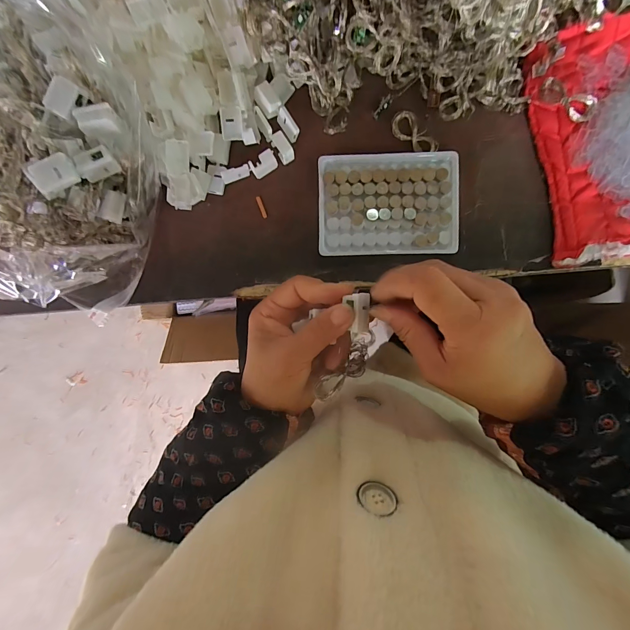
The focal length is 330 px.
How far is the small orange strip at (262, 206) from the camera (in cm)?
32.6
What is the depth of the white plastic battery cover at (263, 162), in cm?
31.7
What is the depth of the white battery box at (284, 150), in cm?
31.4
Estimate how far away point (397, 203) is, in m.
0.305
